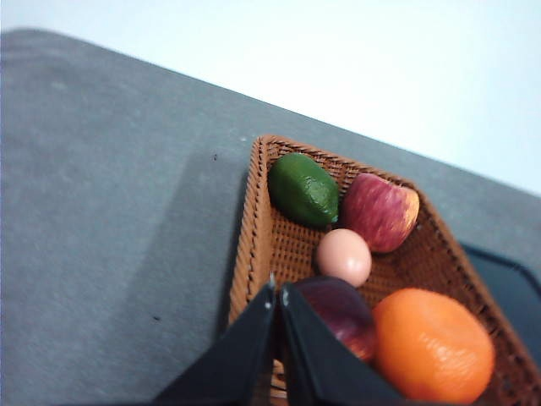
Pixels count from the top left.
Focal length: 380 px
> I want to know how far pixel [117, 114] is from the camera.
470 mm.
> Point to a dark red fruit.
[341, 318]
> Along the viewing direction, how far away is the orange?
222 mm.
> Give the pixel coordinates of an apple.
[379, 211]
